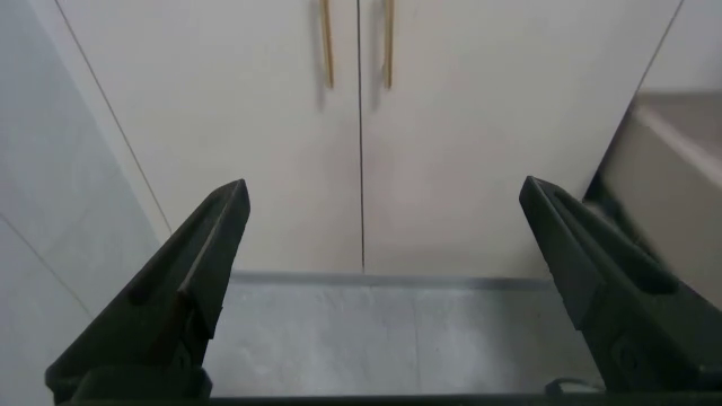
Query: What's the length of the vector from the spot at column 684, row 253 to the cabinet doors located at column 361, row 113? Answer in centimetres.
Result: ~47.7 centimetres.
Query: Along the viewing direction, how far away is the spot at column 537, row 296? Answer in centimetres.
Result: ~89.5 centimetres.
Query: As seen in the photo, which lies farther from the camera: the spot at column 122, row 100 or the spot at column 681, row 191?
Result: The spot at column 122, row 100.
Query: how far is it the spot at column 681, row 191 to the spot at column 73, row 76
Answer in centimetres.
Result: ~87.6 centimetres.
